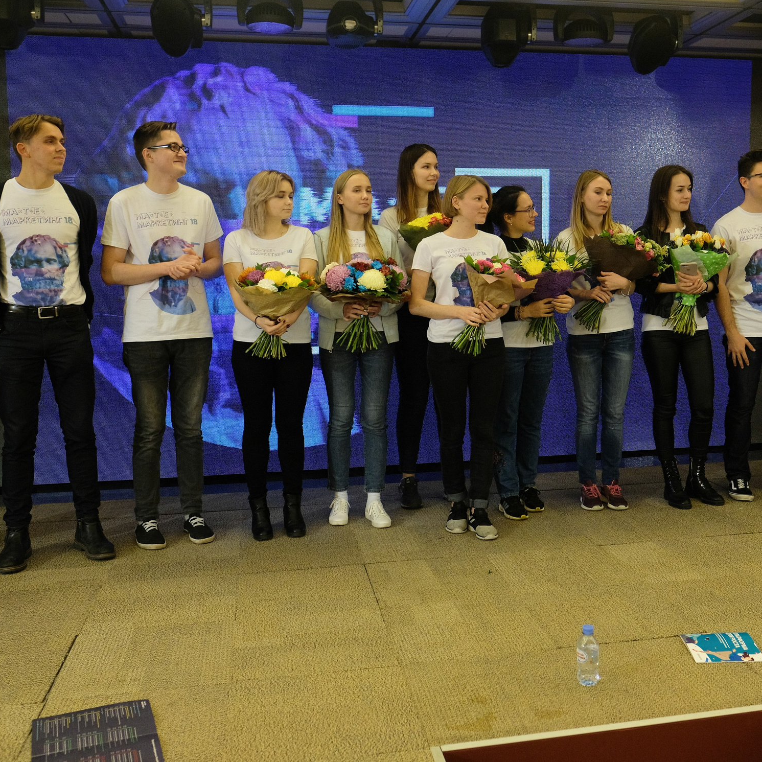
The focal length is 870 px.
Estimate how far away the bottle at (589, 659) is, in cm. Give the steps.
Edge pixels: (586, 624), (588, 686)
Physical size ≈ 17.8 cm
Apparent size = √((588 − 586)² + (686 − 624)²) = 62 px
Distance from the camera = focal length × physical size / apparent size = 870 × 17.8 / 62 = 249.8 cm
